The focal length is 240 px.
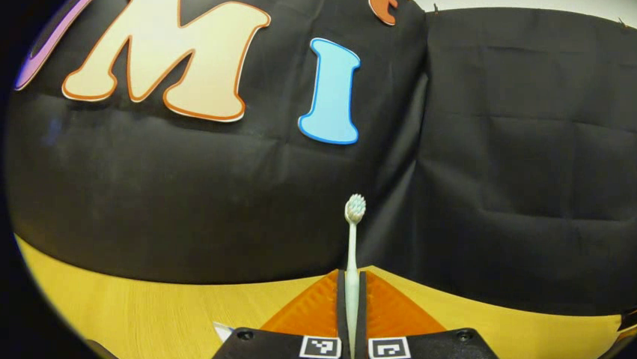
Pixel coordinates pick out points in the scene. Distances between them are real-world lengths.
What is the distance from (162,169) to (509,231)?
85.5 cm

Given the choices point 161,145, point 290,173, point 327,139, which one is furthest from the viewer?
point 327,139

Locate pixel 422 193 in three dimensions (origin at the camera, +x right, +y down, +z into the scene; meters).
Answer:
(0.344, 0.057, 0.741)

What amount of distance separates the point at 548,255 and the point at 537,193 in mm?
234

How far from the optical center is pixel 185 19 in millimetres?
282

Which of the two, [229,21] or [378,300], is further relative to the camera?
[229,21]

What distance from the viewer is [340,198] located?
0.540 meters

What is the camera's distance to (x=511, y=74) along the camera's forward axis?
53.6 cm

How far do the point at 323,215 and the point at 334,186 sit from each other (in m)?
0.077

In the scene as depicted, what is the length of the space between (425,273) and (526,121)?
0.682 meters

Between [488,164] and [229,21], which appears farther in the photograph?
[488,164]

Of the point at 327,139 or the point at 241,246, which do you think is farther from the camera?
the point at 327,139

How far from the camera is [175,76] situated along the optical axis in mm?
303

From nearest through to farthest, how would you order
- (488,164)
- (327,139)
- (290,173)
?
1. (290,173)
2. (327,139)
3. (488,164)

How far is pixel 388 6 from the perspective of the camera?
0.618 m

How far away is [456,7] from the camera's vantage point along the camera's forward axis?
70.2 centimetres

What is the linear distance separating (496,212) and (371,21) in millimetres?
784

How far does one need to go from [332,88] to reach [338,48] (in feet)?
0.450

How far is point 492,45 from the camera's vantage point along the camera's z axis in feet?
1.881

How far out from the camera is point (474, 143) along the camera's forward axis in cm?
63.6

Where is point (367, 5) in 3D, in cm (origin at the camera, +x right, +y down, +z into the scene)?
(13.1, -63.2, 56.4)

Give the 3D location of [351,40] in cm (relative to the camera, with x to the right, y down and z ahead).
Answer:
(7.4, -42.3, 54.2)

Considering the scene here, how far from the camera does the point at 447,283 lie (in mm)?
670
